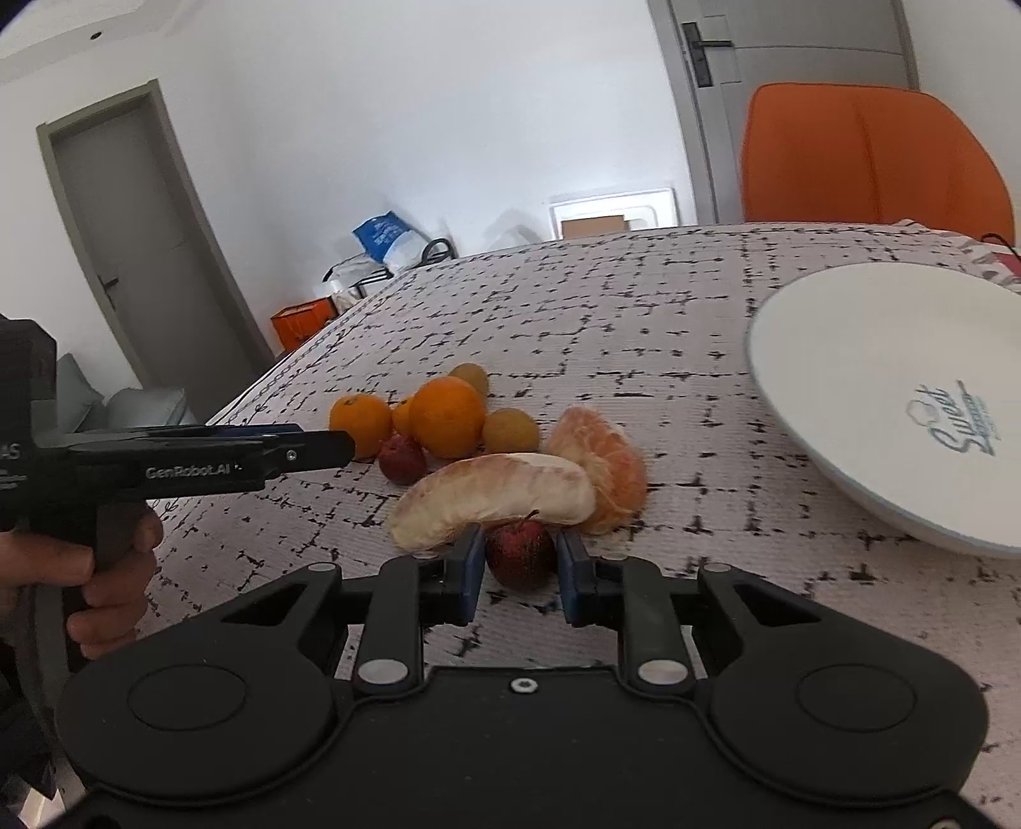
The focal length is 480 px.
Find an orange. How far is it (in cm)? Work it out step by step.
Position in the image: (448, 412)
Edges: (436, 456), (456, 378)
Span in pixels = √((456 - 436)² + (456 - 378)²) = 81 px
Physical span ≈ 3.9 cm
Distance = focal length · physical span / span in pixels = 480 · 3.9 / 81 = 23.1 cm
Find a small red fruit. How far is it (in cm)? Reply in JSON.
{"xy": [402, 458], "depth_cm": 22.9}
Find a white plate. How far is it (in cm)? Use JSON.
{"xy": [891, 370], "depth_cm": 18.5}
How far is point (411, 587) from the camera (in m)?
0.08
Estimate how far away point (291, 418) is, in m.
0.33
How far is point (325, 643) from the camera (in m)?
0.07
